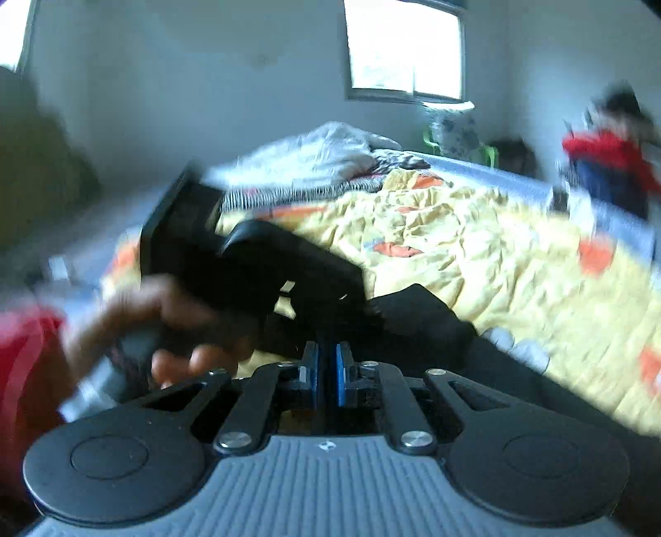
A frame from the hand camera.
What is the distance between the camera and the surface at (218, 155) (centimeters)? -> Approximately 187.6 centimeters.
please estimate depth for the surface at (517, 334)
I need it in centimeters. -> I'd estimate 27.0 centimeters.
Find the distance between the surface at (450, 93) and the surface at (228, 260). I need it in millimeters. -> I get 2676 millimeters.
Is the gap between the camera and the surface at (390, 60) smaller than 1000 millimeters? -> no
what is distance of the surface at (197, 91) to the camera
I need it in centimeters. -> Close to 164.6 centimeters.
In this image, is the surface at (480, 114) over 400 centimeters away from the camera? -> no
